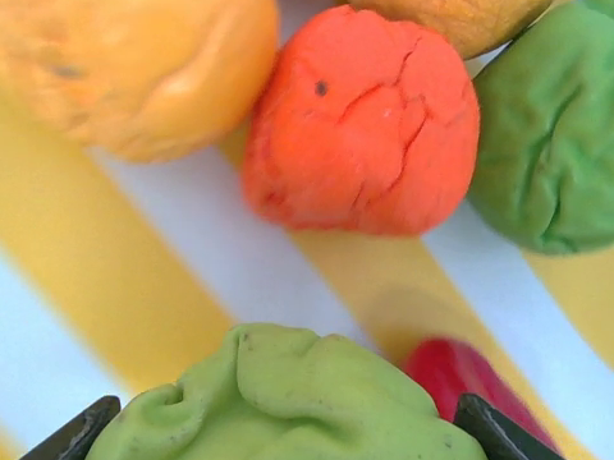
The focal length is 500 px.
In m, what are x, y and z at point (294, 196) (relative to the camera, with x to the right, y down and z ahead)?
(-0.003, -0.008, 0.113)

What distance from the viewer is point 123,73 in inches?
3.59

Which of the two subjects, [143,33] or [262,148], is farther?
[262,148]

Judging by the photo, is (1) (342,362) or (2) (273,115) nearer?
(1) (342,362)

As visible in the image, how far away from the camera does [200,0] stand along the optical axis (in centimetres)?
8.8

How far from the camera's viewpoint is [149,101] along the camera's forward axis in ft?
0.318

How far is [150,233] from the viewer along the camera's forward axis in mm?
140

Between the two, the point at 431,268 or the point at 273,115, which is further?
the point at 431,268

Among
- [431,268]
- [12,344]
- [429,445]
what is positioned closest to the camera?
[429,445]

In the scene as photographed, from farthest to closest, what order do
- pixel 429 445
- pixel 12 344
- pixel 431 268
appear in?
pixel 431 268
pixel 12 344
pixel 429 445

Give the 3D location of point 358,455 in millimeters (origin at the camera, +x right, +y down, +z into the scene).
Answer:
(8, 34, 75)

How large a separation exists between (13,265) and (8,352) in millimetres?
22

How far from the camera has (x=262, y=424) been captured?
0.083 m

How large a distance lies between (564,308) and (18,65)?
187mm

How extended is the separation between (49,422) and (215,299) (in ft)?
0.177

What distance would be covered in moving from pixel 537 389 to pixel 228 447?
0.457ft

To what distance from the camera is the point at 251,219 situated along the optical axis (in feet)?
0.493

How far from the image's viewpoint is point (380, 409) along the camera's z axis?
3.14 inches

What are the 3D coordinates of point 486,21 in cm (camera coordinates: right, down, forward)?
(4.7, -5.4, 13.3)

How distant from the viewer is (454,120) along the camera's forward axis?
11.1 cm

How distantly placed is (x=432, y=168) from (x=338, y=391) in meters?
0.052

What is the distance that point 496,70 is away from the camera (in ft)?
0.458

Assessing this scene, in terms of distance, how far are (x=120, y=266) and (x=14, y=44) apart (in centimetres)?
6.3
